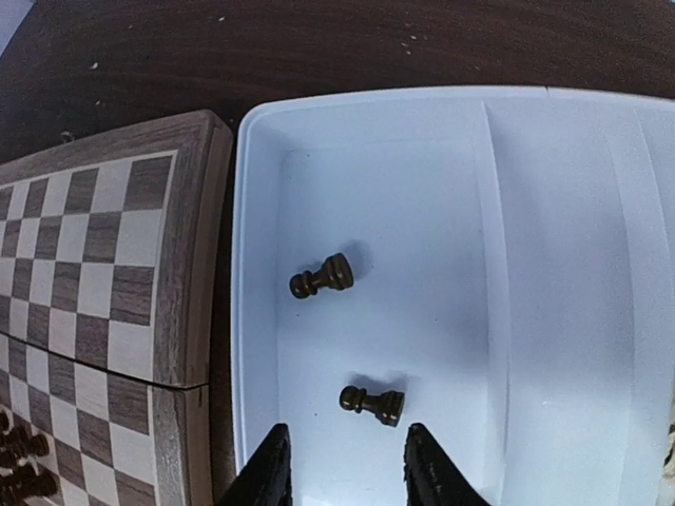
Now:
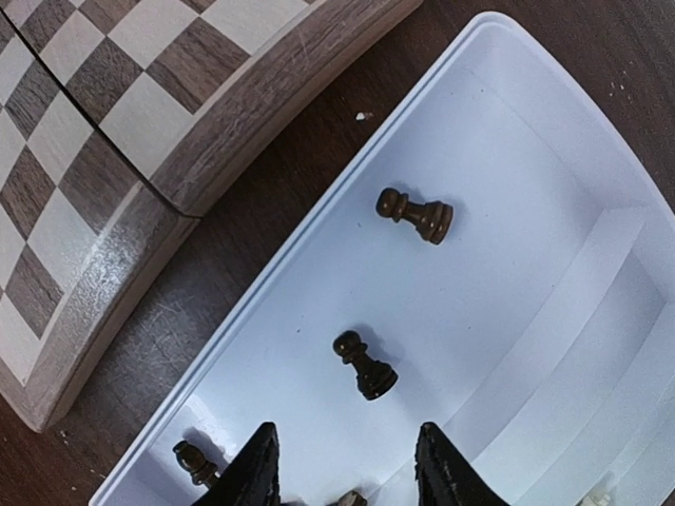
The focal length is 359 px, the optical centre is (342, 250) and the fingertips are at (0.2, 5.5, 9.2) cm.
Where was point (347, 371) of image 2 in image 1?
[365, 417]
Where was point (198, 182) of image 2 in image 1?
[178, 363]
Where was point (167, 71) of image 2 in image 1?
[120, 310]
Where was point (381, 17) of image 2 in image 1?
[204, 176]
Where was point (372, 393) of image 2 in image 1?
[392, 419]
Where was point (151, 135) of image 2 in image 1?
[136, 354]
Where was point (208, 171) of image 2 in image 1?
[178, 353]
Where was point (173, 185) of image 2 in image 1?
[166, 374]
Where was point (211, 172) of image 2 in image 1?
[180, 352]
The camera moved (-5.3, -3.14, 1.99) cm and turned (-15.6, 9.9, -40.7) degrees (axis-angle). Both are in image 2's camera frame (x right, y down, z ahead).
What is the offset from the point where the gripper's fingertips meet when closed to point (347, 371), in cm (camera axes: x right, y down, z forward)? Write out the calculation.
Match in image 1: (365, 417)
Lens distortion: significant, but it mostly cancels in the depth
Without the rotation = (365, 417) rotated by (15.6, -9.9, 40.7) degrees = (231, 275)
Parallax in x = 231 - 347 = -116 px
Pixels from centre = 231 - 342 = -111 px
Depth = (focal length * move right - pixels from centre * move ahead) / parallax = (359 * (-5.3) - (-111) * 1.99) / (-116) = (-1902.7 - (-220.89)) / (-116) = -1681.81 / (-116) = 14.5 cm
Right of the camera ≈ 0.2 cm
Down from the camera ≈ 5.1 cm
Offset = (right, down, depth) - fingertips = (0.2, 5.1, 14.5) - (0.2, 5.5, 9.2) = (0.0, -0.4, 5.3) cm
Between the fingers? no
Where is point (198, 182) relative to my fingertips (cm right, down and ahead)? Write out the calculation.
Match in image 1: (178, 363)
Lens distortion: too large to triangulate
Depth ≈ 11.3 cm
Right of the camera ≈ -4.8 cm
Down from the camera ≈ -2.3 cm
Offset = (right, down, depth) - fingertips = (-4.8, -2.3, 11.3) - (0.2, 5.5, 9.2) = (-5.0, -7.8, 2.1) cm
Between the fingers? no
